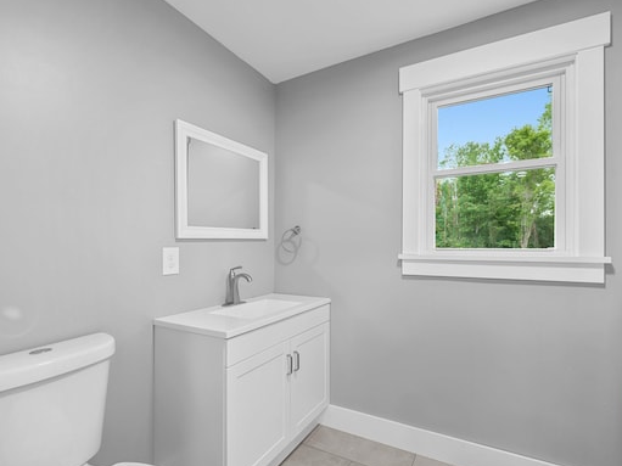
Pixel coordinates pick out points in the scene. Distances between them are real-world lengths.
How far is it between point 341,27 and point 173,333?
184cm

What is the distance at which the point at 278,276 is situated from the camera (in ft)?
7.82

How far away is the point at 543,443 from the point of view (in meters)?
1.54

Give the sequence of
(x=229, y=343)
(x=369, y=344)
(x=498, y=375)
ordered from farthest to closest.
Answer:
(x=369, y=344)
(x=498, y=375)
(x=229, y=343)

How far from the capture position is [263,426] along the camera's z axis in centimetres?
154

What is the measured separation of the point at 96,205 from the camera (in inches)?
52.9

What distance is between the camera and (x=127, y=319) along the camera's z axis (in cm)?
144

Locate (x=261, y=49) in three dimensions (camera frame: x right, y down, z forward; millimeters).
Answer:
(-309, -1151, 2016)

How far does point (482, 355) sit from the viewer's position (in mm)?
1687

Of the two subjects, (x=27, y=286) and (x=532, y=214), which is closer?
(x=27, y=286)

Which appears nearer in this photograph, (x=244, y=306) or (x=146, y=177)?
(x=146, y=177)

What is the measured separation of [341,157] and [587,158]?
1.30 m

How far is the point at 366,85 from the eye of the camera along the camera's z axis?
2.05 metres

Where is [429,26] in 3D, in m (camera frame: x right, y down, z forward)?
(0.67, -1.16, 1.78)

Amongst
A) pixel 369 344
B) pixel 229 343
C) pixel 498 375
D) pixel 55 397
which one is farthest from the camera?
pixel 369 344

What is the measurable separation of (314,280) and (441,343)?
89 cm

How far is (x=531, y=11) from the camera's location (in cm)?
158

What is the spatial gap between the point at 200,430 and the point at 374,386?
1.07 m

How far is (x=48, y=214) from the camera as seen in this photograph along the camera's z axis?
120 centimetres

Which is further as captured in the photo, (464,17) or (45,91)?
(464,17)

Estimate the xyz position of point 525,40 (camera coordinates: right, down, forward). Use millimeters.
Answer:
(1087, -974, 1584)

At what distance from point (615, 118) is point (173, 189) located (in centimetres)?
212

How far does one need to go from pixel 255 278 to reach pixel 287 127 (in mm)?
1123
